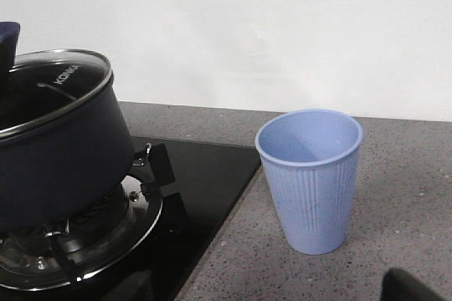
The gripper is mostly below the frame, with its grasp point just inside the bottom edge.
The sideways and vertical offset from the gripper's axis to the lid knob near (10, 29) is 8 in left and 3 in up.
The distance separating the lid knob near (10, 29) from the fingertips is 13 in.
